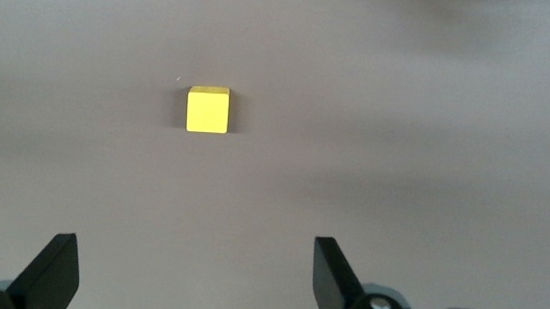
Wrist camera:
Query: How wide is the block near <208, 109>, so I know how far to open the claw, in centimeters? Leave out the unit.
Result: 5.3
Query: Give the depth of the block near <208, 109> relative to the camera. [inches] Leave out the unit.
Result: 19.2
